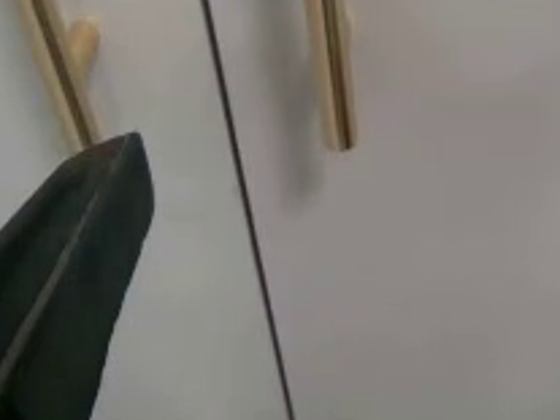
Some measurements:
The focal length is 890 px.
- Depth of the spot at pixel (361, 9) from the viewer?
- ~243 mm
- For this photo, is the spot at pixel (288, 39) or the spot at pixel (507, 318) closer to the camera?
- the spot at pixel (288, 39)
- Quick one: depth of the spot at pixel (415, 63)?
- ~256 mm
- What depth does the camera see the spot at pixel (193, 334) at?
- ~353 mm
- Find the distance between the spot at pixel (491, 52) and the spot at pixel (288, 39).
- ~59 mm
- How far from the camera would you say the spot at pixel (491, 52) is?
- ~251 mm
